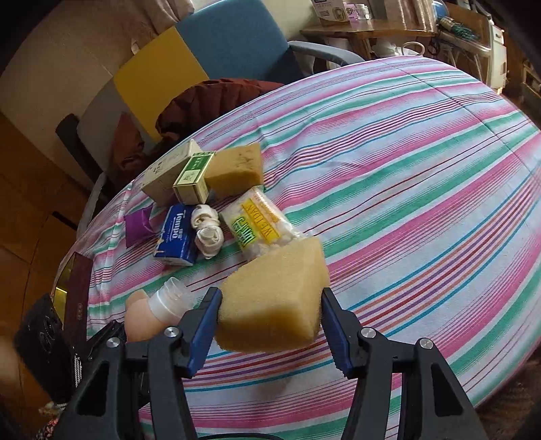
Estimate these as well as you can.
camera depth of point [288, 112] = 29 centimeters
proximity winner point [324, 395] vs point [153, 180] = Point [324, 395]
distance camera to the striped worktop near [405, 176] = 16 centimeters
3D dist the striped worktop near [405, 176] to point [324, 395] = 20 centimeters
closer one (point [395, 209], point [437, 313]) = Point [437, 313]
